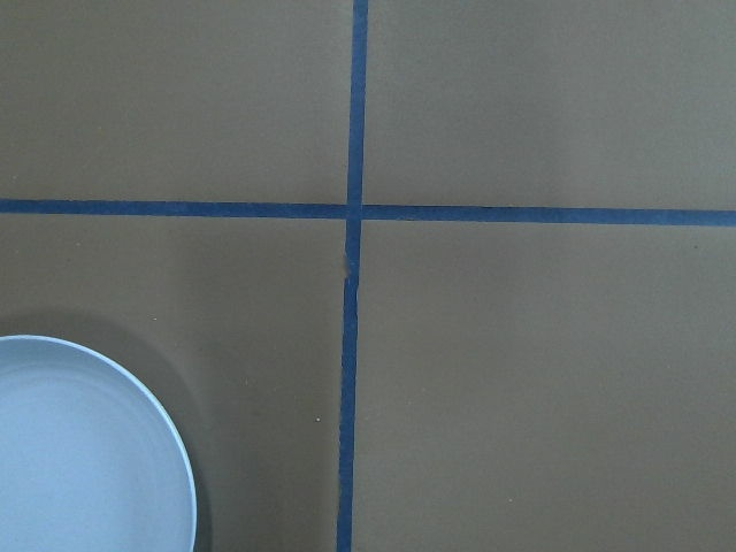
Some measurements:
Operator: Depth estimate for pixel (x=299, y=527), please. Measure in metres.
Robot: 0.364 m
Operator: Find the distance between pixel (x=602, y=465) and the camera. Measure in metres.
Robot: 0.354 m
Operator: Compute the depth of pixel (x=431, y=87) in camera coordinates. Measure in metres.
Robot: 0.364 m
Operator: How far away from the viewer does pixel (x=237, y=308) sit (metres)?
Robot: 0.368 m
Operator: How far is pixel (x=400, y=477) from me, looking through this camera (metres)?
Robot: 0.361 m
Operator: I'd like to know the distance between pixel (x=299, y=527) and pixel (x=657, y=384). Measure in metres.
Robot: 0.259 m
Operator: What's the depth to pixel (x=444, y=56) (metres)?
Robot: 0.363 m
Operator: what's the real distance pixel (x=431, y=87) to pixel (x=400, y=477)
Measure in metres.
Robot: 0.266 m
